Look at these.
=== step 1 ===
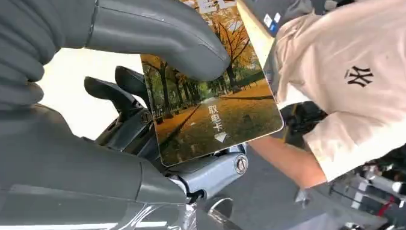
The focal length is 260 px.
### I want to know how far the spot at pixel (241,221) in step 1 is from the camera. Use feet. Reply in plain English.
In camera coordinates, the spot at pixel (241,221) in step 1 has a depth of 7.8 ft.

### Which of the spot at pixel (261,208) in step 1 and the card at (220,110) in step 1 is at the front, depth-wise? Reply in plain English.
Of the spot at pixel (261,208) in step 1 and the card at (220,110) in step 1, nearest the camera position is the card at (220,110) in step 1.

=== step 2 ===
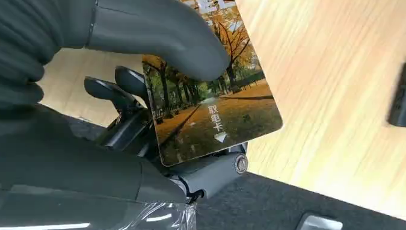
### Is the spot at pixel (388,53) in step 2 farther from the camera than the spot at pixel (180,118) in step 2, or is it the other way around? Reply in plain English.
Between the spot at pixel (180,118) in step 2 and the spot at pixel (388,53) in step 2, the one that lies farther from the camera is the spot at pixel (388,53) in step 2.

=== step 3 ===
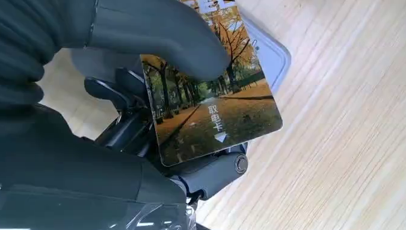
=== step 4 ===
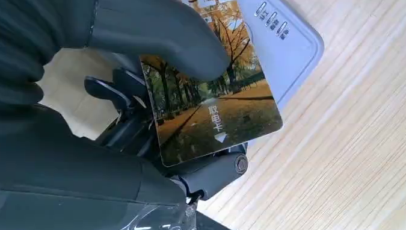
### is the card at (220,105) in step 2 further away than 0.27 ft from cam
yep

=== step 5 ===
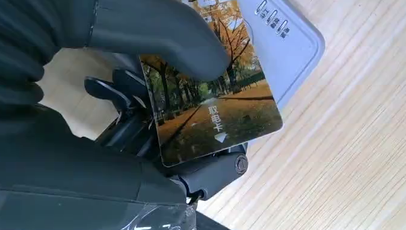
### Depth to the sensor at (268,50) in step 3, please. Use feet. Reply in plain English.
The distance from the camera to the sensor at (268,50) in step 3 comes out to 0.6 ft.

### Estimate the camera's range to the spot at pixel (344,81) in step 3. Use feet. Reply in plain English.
Relative to the camera, the spot at pixel (344,81) in step 3 sits at a depth of 0.7 ft.

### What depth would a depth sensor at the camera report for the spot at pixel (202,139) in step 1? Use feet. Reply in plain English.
From the look of it, the spot at pixel (202,139) in step 1 is 0.4 ft from the camera.

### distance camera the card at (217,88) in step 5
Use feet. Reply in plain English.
From where the picture was taken, the card at (217,88) in step 5 is about 0.4 ft away.

